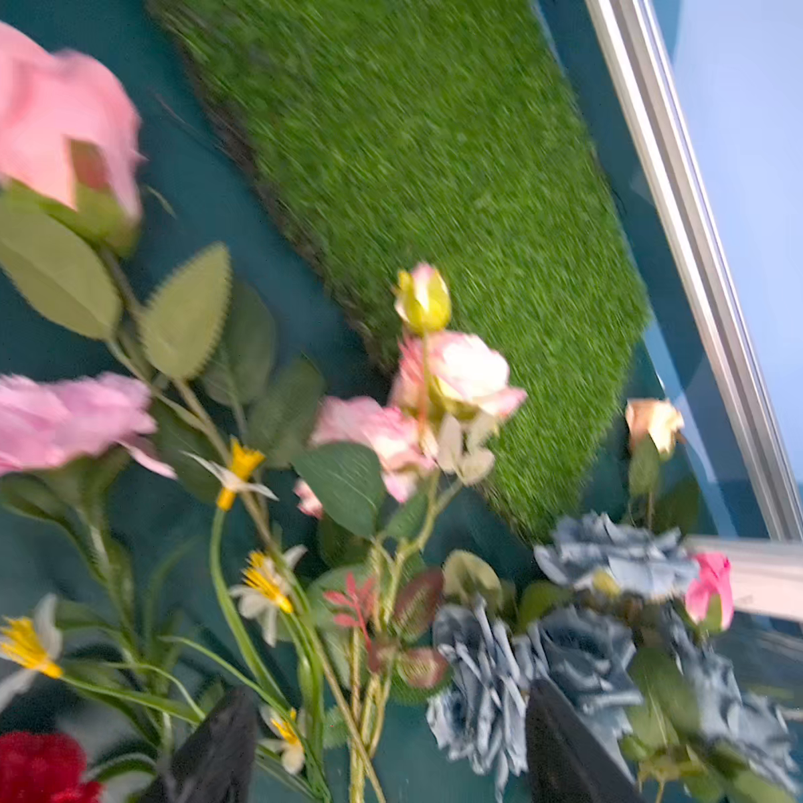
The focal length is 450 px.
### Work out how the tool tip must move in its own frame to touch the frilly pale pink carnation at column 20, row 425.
left: 0.109 m / up: 0.030 m / forward: 0.057 m

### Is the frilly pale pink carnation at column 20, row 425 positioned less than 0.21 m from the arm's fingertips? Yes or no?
yes

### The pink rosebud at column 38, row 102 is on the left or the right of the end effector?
left

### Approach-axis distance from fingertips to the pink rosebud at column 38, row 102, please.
around 0.102 m

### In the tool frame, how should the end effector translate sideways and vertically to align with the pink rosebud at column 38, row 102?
left: 0.106 m / up: 0.110 m

